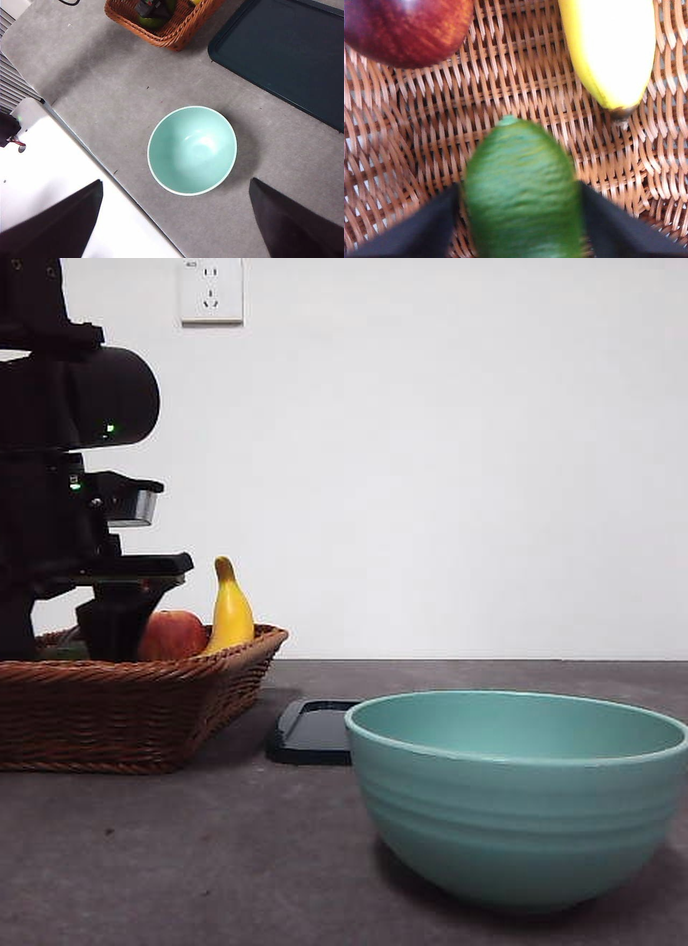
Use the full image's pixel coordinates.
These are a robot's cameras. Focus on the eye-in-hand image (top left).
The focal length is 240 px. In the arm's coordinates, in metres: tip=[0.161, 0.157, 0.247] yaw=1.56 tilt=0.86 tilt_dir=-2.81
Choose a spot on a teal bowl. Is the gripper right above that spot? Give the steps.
Teal bowl: at (192, 150)
Where the gripper would land: (237, 219)
Offset right in the image ≈ -0.056 m
Offset up in the image ≈ 0.097 m
Image right, in the arm's axes = (cos(yaw), sin(yaw)) = (cos(1.56), sin(1.56)) = (0.011, 1.000)
Image up, in the arm's axes = (-sin(yaw), cos(yaw)) = (-1.000, 0.011)
Move = offset right * image right + offset up * image up = -0.056 * (0.011, 1.000) + 0.097 * (-1.000, 0.011) = (-0.098, -0.055) m
New position = tip + move = (0.161, 0.157) + (-0.098, -0.055) = (0.063, 0.102) m
Distance to move = sqrt((-0.098)^2 + (-0.055)^2) = 0.112 m
Lined up (within 0.02 m)? 0.112 >= 0.02, so no
